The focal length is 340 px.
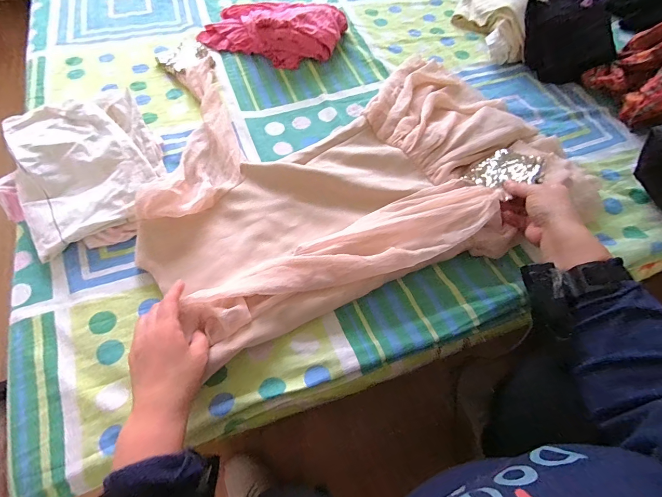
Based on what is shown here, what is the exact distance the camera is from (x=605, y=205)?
1.901ft

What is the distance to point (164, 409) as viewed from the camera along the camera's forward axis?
0.337 metres

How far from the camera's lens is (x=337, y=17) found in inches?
28.68

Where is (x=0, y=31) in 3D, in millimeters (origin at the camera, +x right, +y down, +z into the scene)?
(-1508, -988, 1558)

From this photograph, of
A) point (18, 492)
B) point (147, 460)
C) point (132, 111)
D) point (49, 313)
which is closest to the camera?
point (147, 460)

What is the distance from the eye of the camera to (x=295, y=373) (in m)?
0.440

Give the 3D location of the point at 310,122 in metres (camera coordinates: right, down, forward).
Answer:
(-0.040, -0.242, 0.661)

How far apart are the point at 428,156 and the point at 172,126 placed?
47.4 centimetres

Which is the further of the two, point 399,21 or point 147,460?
point 399,21

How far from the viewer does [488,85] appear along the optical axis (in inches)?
28.31

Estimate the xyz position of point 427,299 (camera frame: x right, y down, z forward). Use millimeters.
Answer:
(140, 74, 497)

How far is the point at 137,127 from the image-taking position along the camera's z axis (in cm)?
56.1

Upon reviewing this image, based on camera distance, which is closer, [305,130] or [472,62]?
[305,130]

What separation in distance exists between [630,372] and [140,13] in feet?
3.662

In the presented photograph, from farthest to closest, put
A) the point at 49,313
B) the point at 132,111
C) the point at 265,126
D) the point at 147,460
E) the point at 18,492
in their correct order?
1. the point at 265,126
2. the point at 132,111
3. the point at 49,313
4. the point at 18,492
5. the point at 147,460

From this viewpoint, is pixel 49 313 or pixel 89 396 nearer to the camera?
pixel 89 396

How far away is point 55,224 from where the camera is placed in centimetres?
50.0

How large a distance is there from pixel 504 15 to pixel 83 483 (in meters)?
1.044

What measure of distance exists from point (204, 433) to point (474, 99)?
2.399ft

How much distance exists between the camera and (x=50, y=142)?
1.739ft

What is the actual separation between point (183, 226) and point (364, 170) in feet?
0.996

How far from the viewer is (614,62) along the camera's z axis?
2.237 feet

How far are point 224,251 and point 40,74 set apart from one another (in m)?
0.592
